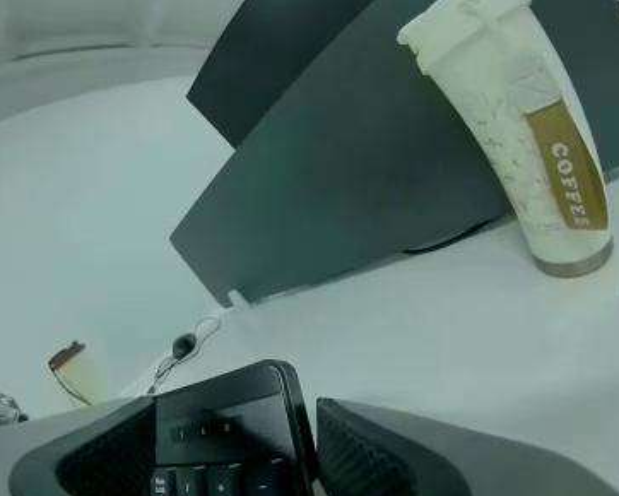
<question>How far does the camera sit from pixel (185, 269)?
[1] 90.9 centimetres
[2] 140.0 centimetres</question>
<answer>[2] 140.0 centimetres</answer>
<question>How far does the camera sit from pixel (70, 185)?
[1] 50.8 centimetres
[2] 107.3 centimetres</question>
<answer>[2] 107.3 centimetres</answer>
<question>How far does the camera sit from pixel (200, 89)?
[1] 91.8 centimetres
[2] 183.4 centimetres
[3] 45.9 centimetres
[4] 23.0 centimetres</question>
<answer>[3] 45.9 centimetres</answer>
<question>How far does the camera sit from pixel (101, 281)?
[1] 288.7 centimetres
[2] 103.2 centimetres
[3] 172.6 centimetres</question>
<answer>[2] 103.2 centimetres</answer>
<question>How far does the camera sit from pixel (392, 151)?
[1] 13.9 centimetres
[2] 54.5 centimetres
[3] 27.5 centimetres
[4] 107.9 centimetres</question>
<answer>[3] 27.5 centimetres</answer>
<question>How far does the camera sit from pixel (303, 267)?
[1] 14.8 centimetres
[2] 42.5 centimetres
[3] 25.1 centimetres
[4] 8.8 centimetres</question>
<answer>[2] 42.5 centimetres</answer>
